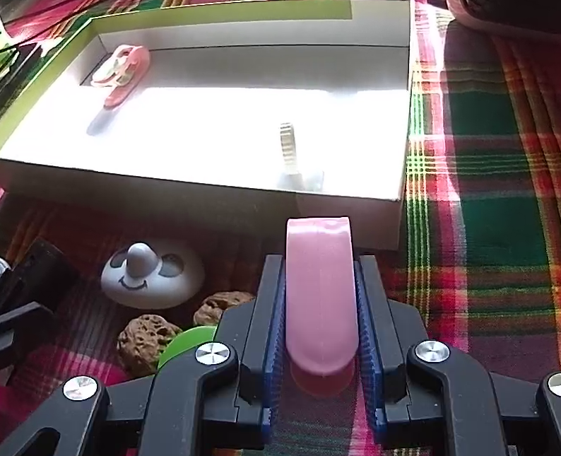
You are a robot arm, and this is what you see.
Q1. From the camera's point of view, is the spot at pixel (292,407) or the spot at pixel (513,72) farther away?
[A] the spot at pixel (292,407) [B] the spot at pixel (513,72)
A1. [B] the spot at pixel (513,72)

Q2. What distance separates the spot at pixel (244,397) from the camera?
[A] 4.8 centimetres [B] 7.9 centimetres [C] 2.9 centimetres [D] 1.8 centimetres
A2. [B] 7.9 centimetres

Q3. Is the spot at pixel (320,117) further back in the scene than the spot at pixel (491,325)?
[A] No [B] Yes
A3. [B] Yes

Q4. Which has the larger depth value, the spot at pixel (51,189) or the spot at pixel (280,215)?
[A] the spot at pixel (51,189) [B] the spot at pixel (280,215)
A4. [A] the spot at pixel (51,189)

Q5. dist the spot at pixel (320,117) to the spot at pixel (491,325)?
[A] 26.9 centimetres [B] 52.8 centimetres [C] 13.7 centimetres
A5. [C] 13.7 centimetres

